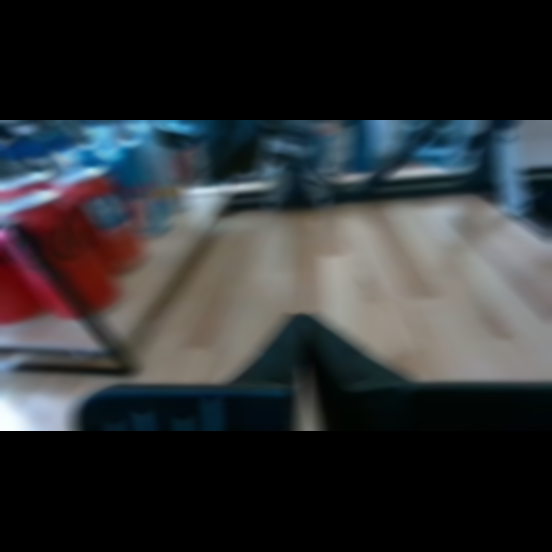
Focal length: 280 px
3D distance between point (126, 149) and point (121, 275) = 177 millimetres
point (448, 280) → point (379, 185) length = 309 millimetres
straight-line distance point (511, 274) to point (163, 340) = 436 millimetres
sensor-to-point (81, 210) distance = 309 millimetres
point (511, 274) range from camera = 348 millimetres
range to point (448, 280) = 354 millimetres
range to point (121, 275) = 368 millimetres
